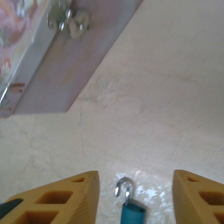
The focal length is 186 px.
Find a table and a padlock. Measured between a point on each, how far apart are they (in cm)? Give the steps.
Table: at (212, 94), depth ≈ 15.5 cm
Padlock: at (130, 214), depth ≈ 18.7 cm
Offset across the image ≈ 13.7 cm
Depth offset = 18.7 − 15.5 = 3.2 cm
Straight-line distance = √(offset across the image² + depth offset²) = √(13.7² + 3.2²) = 14.1 cm
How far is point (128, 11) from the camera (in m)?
0.181
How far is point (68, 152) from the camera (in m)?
0.246
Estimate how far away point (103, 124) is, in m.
0.214
